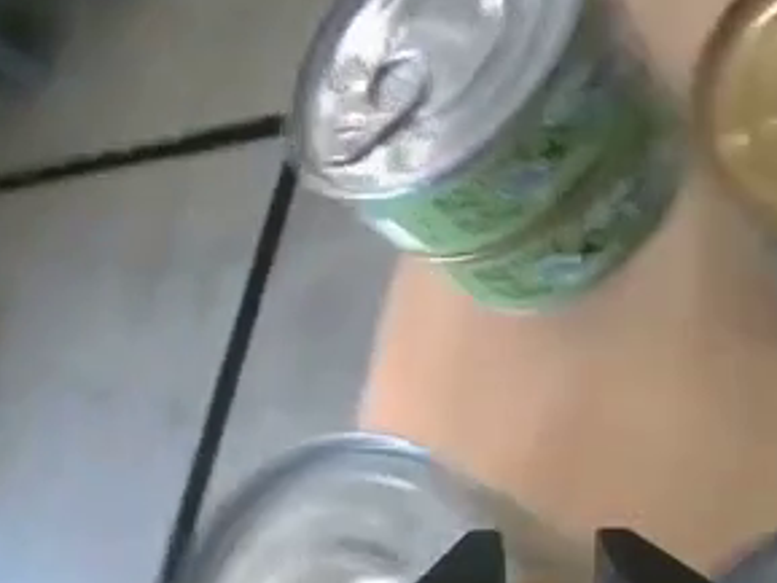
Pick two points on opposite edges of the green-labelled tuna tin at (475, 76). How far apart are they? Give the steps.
Actual size ≈ 8.3 cm
Edges: (298, 165), (613, 8)
Size in pixels = √((613 - 298)² + (165 - 8)²) = 352 px
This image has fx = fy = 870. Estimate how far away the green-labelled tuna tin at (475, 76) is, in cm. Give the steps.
Depth = focal length · actual size / size in pixels = 870 · 8.3 / 352 = 20.5 cm
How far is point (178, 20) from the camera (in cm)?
269.4
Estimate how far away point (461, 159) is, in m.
0.189
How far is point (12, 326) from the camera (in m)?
2.623
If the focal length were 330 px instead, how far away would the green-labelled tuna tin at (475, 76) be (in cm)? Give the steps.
Depth = focal length · actual size / size in pixels = 330 · 8.3 / 352 = 7.8 cm
